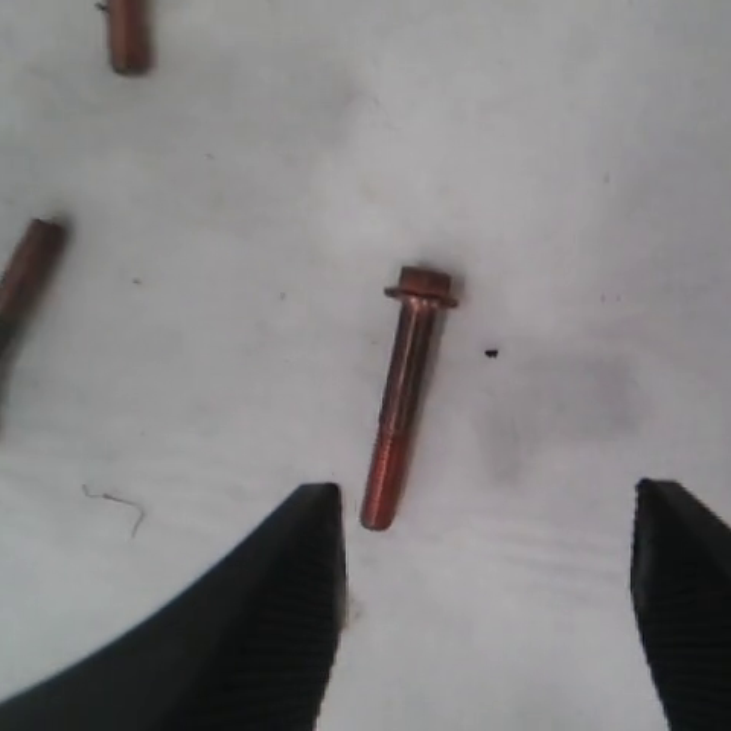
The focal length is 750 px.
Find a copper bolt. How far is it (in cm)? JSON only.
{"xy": [405, 399], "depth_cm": 21.1}
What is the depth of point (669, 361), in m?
0.21
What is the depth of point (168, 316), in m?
0.22
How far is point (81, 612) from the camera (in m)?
0.22
